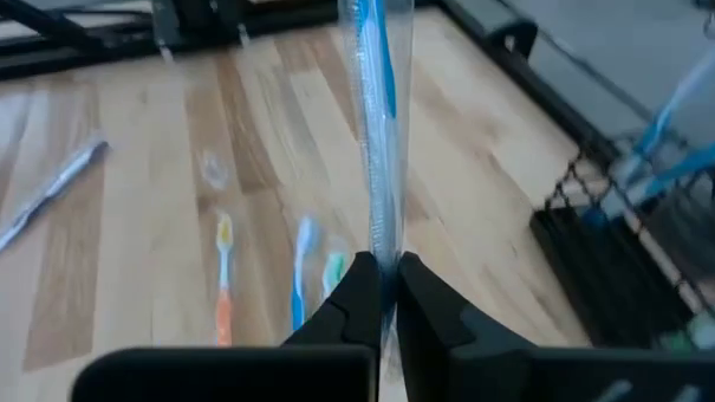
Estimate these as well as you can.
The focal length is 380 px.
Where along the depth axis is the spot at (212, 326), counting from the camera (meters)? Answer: about 0.292 m
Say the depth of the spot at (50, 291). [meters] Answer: about 0.306 m
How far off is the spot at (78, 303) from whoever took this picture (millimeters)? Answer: about 301 mm
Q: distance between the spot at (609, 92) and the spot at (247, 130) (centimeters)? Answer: about 200.6 cm
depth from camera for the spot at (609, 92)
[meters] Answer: about 1.862 m
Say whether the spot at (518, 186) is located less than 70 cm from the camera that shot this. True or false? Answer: true
